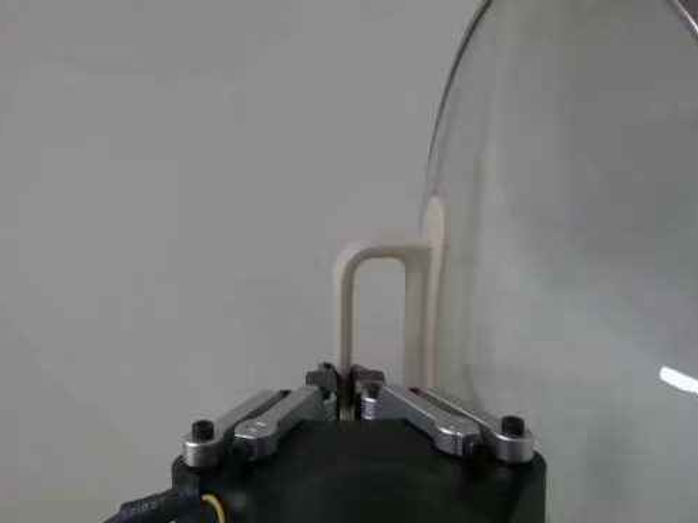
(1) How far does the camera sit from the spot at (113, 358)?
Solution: 54.4 cm
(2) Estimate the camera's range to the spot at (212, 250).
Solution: 53.7 cm
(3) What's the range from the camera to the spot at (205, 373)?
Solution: 55.2 cm
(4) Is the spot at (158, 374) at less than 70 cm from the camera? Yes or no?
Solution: yes
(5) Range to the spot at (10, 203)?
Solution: 52.5 cm
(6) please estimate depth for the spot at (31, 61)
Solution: 50.2 cm
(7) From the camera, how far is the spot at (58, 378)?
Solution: 54.3 cm
